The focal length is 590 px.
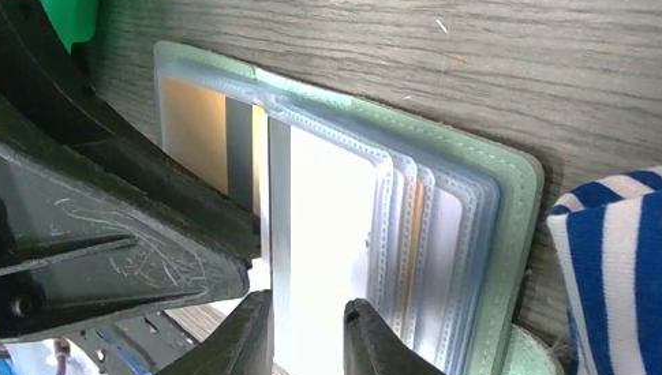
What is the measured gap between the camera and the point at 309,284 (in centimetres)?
17.8

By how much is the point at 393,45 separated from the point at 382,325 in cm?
6.9

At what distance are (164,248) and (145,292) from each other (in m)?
0.018

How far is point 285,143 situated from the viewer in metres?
0.173

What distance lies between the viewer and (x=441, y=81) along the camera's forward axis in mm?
139

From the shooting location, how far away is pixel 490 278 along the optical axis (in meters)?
0.136

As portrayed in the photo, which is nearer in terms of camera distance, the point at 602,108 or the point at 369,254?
the point at 602,108

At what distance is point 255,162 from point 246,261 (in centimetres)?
3.2

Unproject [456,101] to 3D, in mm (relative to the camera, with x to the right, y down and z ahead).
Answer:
(29, -19, 138)

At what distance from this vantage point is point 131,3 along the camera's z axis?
0.801 feet

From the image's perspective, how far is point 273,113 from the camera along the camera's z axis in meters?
0.174

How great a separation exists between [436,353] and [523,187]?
0.051m

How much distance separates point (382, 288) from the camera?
0.516ft

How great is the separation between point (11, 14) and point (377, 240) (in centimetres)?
13.6

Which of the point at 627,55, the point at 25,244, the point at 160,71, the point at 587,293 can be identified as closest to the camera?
the point at 587,293

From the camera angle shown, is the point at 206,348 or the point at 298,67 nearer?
the point at 206,348

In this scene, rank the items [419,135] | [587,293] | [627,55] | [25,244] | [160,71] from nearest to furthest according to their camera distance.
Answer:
[587,293] → [627,55] → [419,135] → [25,244] → [160,71]

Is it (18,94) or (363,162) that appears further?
(18,94)

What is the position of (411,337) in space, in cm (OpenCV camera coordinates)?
(2.1, 4.0, 15.4)

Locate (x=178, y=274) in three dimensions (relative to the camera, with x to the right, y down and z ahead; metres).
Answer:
(-0.046, 0.026, 0.174)

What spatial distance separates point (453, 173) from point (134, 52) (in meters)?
0.172

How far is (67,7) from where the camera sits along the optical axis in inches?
9.16

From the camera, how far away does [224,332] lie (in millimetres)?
112
